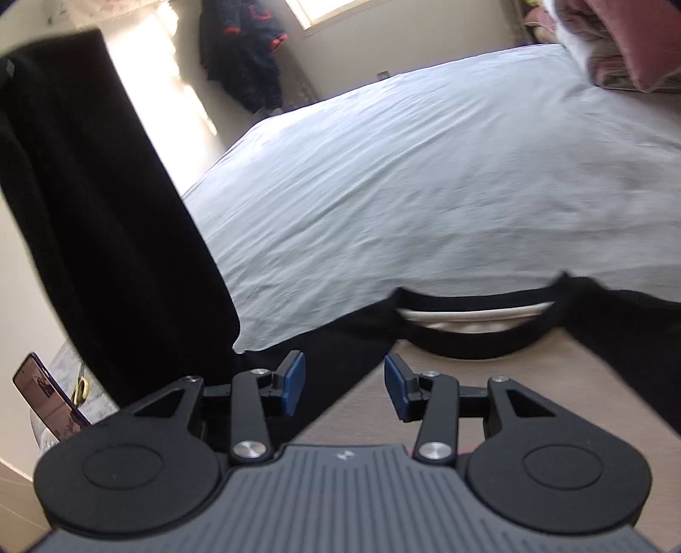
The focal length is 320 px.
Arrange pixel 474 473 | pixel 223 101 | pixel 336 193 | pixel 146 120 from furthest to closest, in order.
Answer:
pixel 223 101 > pixel 146 120 > pixel 336 193 > pixel 474 473

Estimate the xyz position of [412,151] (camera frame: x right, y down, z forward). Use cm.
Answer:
(12.0, -22.7, 50.7)

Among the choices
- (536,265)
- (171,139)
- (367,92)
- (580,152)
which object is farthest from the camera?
(171,139)

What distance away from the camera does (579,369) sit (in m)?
0.170

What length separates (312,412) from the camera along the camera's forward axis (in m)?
0.245

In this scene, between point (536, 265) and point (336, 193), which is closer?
point (536, 265)

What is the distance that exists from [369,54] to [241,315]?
7.549ft

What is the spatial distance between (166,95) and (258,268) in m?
2.061

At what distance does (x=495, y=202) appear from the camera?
325mm

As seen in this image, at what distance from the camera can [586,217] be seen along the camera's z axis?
0.805 feet

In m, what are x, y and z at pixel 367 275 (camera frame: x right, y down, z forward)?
(0.026, -0.007, 0.338)

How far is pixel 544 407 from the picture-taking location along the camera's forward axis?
0.224ft

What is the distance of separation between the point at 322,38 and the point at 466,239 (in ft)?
7.888

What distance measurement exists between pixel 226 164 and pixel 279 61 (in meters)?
1.455

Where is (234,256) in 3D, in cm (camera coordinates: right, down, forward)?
(-18.8, -4.5, 52.8)

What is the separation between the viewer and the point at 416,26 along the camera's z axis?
1602 millimetres

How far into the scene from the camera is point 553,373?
179 mm

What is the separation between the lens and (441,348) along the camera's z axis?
229 millimetres

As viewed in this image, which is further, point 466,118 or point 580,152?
point 466,118

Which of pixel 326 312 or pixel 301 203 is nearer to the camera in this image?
pixel 326 312

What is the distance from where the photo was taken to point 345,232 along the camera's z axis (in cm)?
42.0

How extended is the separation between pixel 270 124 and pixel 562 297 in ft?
5.025

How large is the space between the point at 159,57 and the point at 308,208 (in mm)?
2199
